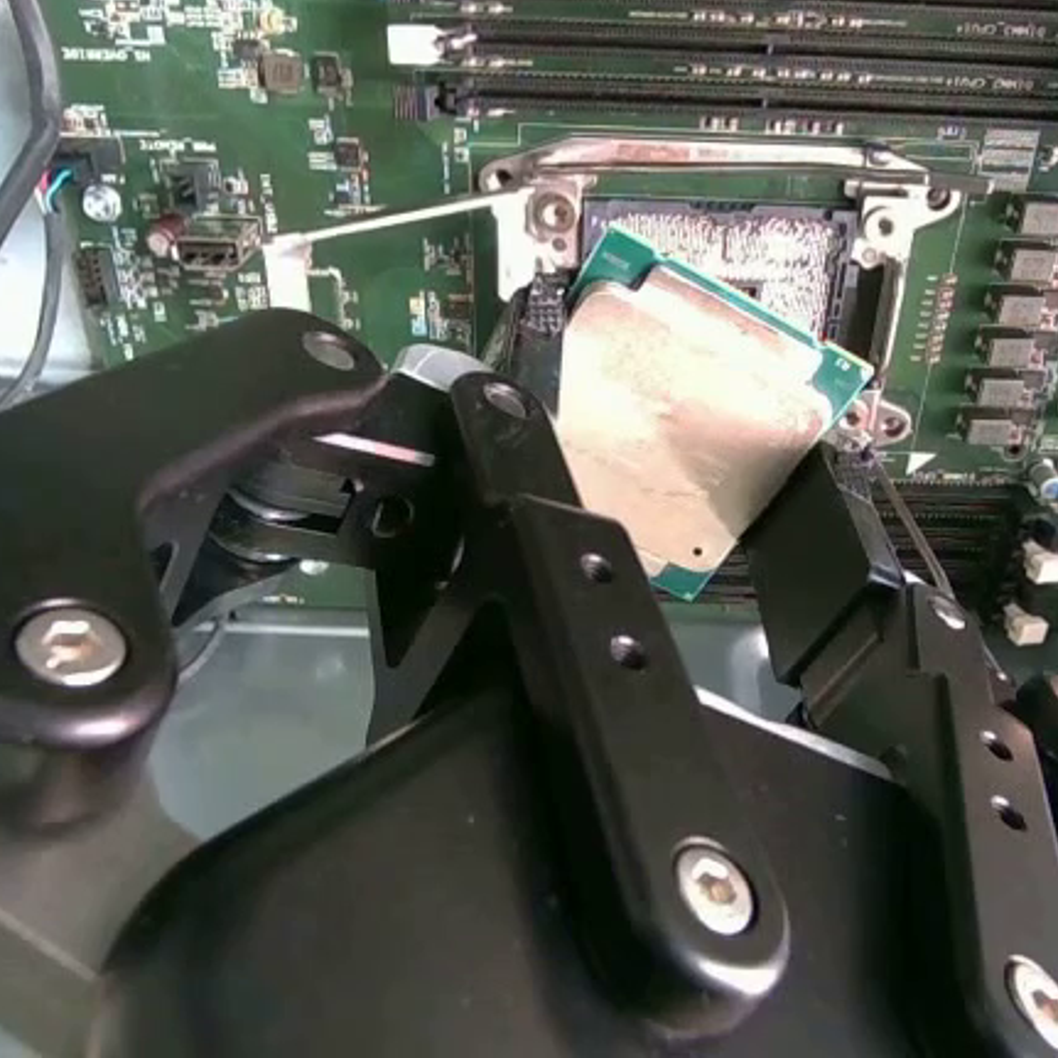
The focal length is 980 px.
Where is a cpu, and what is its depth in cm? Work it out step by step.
Pixel: (698, 423)
Edges: (561, 363), (782, 485)
Size in pixels = √((782 - 561)² + (485 - 363)²) = 252 px
Real size ≈ 4.0 cm
Distance = focal length × real size / size in pixels = 980 × 4.0 / 252 = 15.6 cm
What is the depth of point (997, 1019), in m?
0.066
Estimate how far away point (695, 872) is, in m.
0.065
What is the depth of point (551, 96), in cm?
19.6
